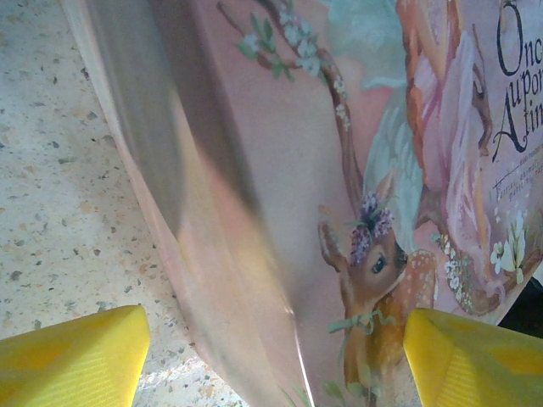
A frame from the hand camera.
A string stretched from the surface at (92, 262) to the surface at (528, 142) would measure 183 mm.
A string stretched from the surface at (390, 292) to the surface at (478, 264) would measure 55 mm.
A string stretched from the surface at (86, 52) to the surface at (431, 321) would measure 131 mm.
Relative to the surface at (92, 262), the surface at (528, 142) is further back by 21 mm.
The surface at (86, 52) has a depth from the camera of 110 mm.
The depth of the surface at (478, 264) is 117 mm.
